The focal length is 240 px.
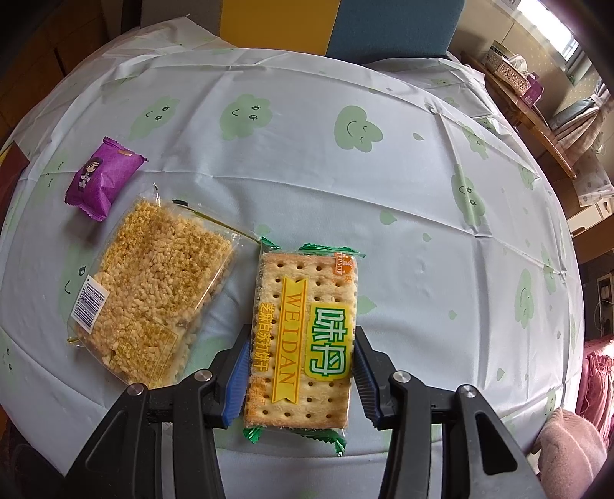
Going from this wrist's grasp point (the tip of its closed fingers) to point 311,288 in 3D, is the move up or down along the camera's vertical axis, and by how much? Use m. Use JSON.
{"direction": "up", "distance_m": 0.027}

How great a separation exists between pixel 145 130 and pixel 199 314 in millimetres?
174

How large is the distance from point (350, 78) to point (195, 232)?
25.0 centimetres

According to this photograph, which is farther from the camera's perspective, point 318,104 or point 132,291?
point 318,104

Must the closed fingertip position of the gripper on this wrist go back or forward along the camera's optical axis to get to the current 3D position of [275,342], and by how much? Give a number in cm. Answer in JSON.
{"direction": "back", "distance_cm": 2.8}

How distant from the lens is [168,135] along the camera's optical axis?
0.151 meters

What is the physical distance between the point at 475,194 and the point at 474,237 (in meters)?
0.056

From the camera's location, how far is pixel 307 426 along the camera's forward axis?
0.288ft

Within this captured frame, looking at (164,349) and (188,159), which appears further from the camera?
(188,159)

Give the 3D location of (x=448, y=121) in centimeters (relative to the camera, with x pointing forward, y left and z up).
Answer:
(21.1, -18.4, 18.4)

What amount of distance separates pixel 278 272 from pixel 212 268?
0.033 metres

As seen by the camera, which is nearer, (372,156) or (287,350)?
(287,350)

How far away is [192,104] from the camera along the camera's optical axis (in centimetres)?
16.4

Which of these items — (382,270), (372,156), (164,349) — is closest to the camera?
(164,349)

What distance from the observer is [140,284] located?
0.099 metres

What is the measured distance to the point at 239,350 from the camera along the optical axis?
0.304ft

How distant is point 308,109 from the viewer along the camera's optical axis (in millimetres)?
178

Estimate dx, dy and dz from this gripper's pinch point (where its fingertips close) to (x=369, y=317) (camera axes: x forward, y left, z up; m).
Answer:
(0.003, -0.039, 0.008)

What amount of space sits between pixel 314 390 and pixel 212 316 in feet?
0.216

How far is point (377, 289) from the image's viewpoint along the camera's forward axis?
0.454 feet

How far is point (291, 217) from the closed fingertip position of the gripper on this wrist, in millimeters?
70

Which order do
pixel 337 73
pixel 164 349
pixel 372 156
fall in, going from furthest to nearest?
pixel 337 73
pixel 372 156
pixel 164 349

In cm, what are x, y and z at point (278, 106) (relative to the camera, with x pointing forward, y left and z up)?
(17.5, 2.1, 14.5)

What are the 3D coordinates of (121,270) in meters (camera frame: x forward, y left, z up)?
(0.099, 0.096, -0.001)

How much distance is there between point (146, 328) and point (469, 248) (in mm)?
230

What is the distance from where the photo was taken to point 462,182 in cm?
18.1

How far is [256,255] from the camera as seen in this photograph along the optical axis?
134 mm
